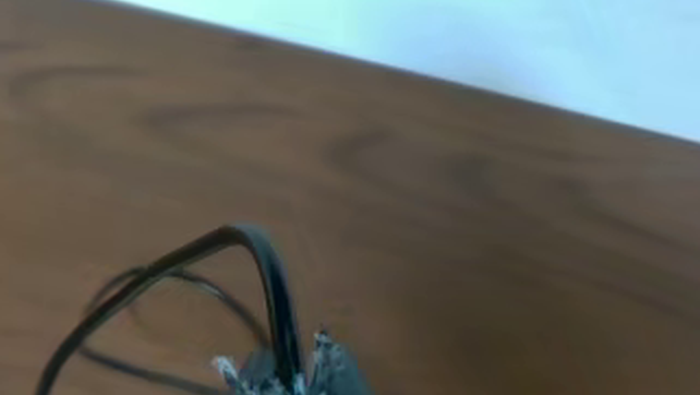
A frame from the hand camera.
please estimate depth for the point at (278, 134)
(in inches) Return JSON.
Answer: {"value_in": 20.2}
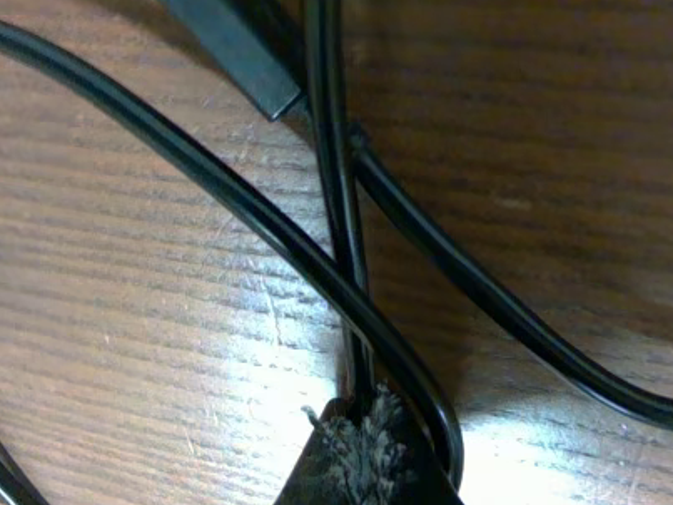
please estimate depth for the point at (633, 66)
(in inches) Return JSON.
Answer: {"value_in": 2.7}
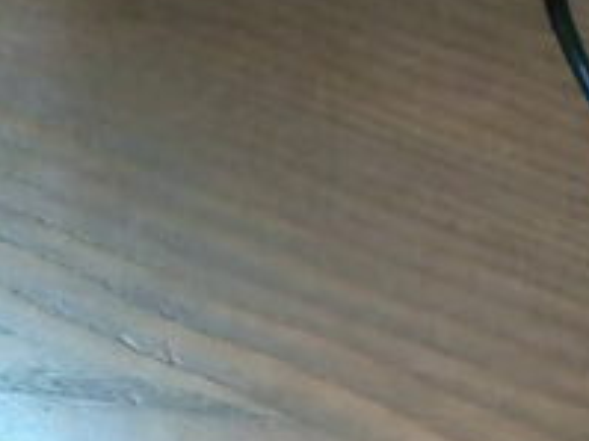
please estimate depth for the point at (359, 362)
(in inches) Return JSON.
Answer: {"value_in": 9.4}
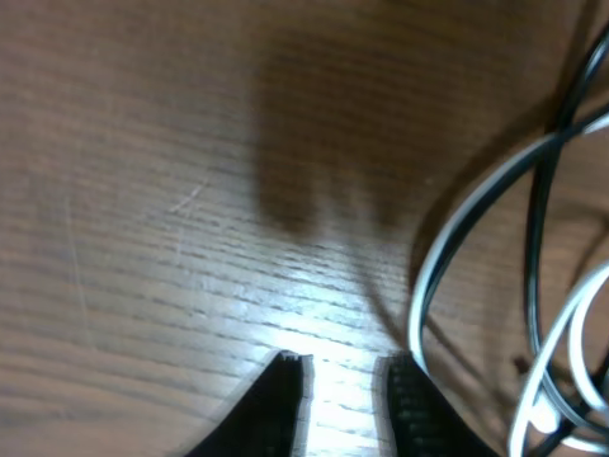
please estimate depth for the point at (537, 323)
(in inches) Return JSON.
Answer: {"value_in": 4.9}
